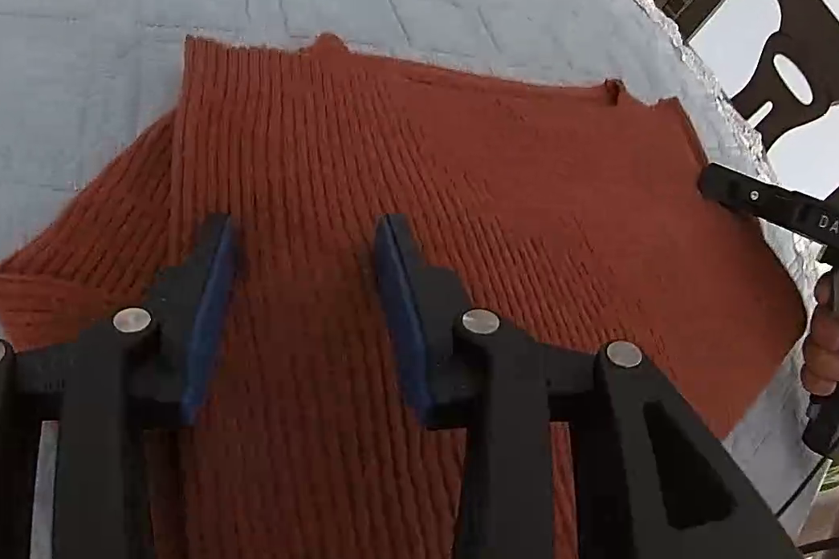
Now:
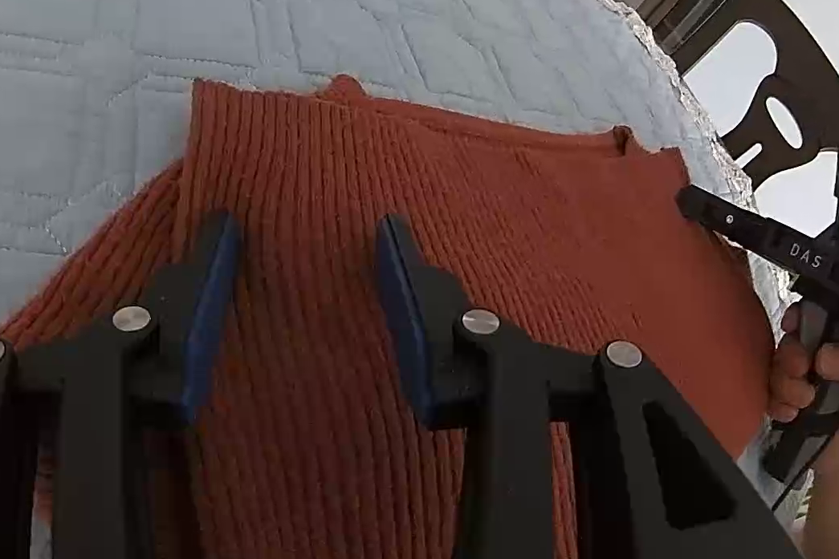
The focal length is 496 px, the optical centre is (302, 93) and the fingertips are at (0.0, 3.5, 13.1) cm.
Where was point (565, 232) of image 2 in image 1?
[558, 184]
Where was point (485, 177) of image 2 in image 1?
[471, 129]
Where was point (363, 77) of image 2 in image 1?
[347, 37]
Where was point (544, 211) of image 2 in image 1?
[534, 162]
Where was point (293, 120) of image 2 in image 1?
[277, 76]
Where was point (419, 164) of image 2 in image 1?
[400, 111]
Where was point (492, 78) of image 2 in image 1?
[478, 37]
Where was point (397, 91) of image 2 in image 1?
[381, 49]
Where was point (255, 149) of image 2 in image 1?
[244, 108]
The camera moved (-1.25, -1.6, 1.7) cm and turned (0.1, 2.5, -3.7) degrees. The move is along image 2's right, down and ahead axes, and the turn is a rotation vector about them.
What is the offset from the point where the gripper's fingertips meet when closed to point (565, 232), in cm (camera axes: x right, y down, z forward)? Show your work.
Same point in image 1: (558, 184)
Lens distortion: too large to triangulate
Estimated depth ≈ 16.9 cm
Right of the camera ≈ 10.3 cm
Down from the camera ≈ 5.4 cm
From the fingertips = (right, down, depth) - fingertips = (10.3, 5.4, 16.9) - (0.0, 3.5, 13.1) = (10.3, 1.9, 3.8) cm
If I closed now, would that point be between the fingertips? no
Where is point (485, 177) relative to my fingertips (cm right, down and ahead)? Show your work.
Same point in image 1: (471, 129)
Lens distortion: too large to triangulate
Estimated depth ≈ 17.3 cm
Right of the camera ≈ 6.8 cm
Down from the camera ≈ 3.1 cm
From the fingertips = (right, down, depth) - fingertips = (6.8, 3.1, 17.3) - (0.0, 3.5, 13.1) = (6.8, -0.4, 4.2) cm
If I closed now, would that point be between the fingertips? no
